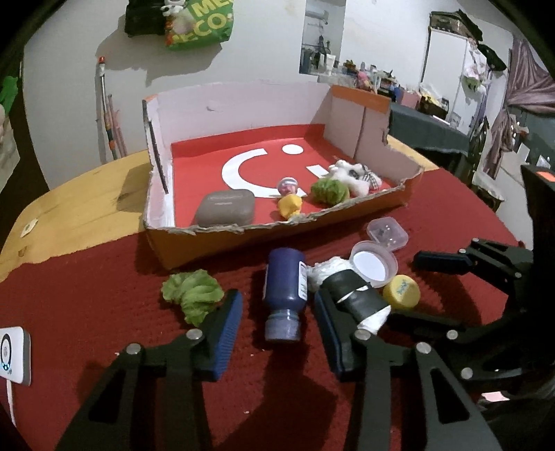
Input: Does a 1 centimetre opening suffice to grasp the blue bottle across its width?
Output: no
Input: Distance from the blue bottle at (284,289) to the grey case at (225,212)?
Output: 7.7 centimetres
